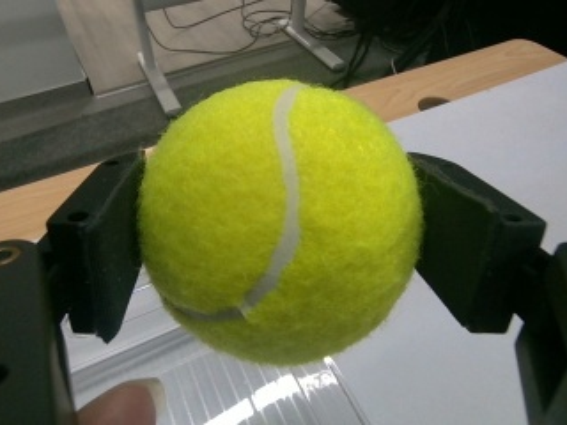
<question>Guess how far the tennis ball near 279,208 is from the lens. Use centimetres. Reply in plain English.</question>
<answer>The tennis ball near 279,208 lies at roughly 7.7cm from the camera.</answer>
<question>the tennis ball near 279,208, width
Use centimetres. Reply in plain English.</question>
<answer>The width of the tennis ball near 279,208 is 6.8cm.</answer>
